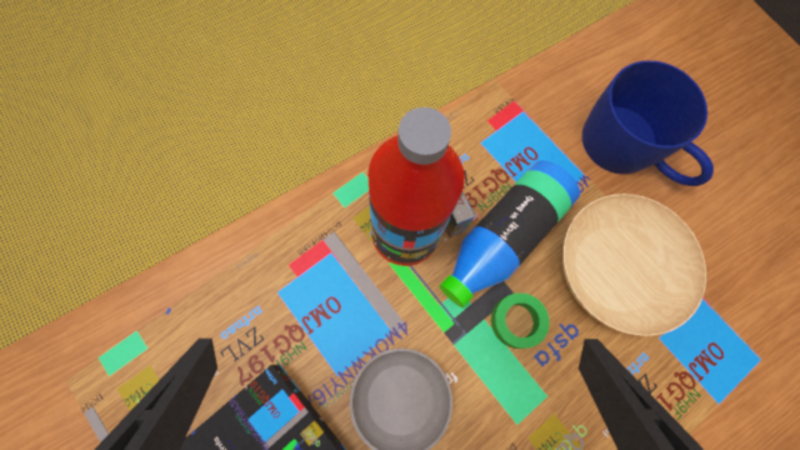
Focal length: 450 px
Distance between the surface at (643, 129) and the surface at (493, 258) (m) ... 0.252
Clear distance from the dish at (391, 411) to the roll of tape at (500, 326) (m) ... 0.063
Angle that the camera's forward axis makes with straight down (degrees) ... 17
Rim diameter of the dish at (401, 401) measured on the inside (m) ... 0.085
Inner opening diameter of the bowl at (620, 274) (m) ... 0.132
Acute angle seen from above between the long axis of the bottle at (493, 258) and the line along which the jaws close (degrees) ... 47
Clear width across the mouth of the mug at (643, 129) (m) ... 0.090
